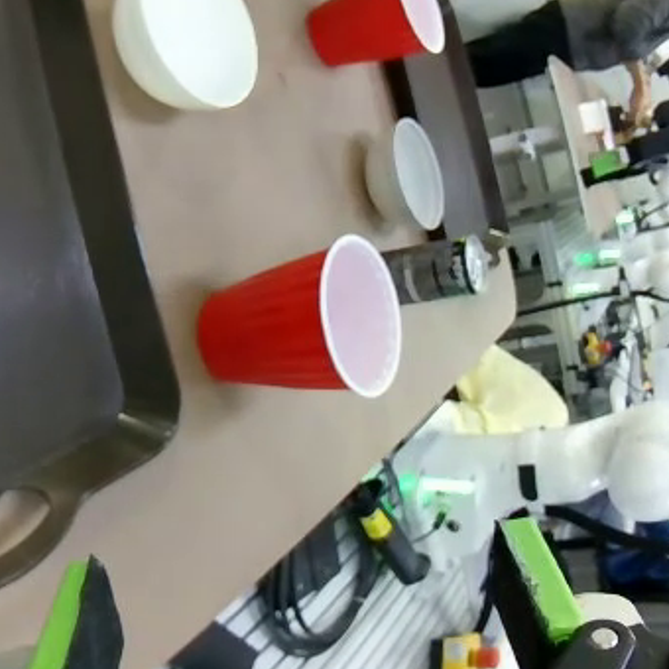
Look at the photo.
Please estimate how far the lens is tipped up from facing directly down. 61 deg
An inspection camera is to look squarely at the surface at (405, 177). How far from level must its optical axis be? 86 deg
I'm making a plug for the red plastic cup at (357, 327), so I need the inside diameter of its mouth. 3.4 in
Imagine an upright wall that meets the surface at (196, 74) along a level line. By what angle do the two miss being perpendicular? 2 deg
